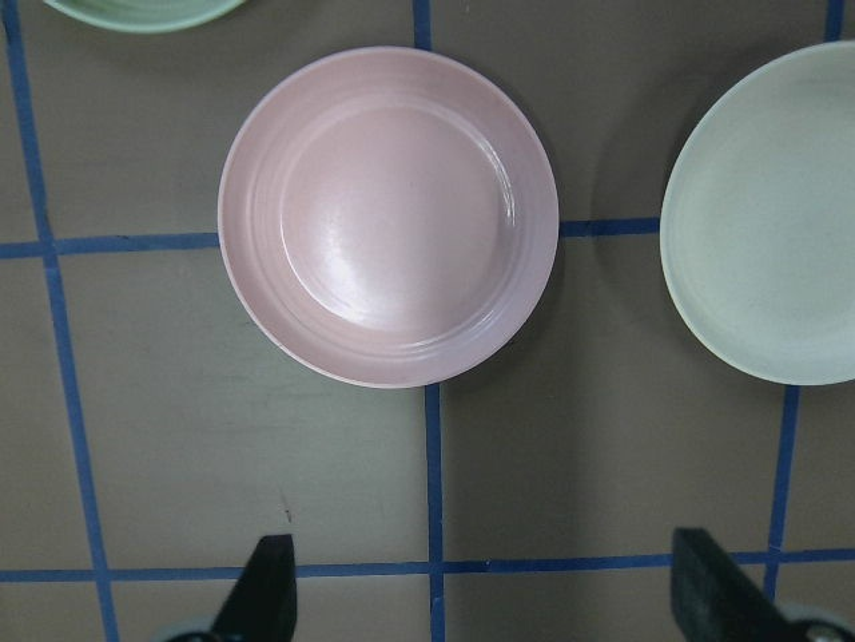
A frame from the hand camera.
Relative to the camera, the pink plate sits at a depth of 0.387 m.
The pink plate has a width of 0.202 m.
